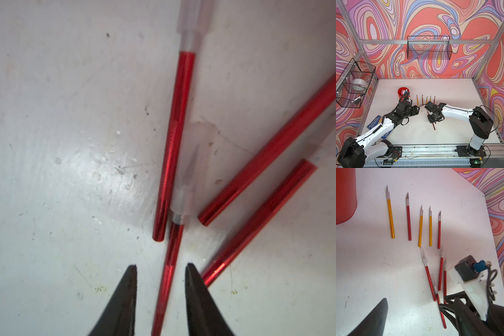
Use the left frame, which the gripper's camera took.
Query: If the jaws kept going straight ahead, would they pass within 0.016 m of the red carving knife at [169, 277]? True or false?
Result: False
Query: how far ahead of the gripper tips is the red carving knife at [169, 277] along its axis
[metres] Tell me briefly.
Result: Something like 0.019 m.
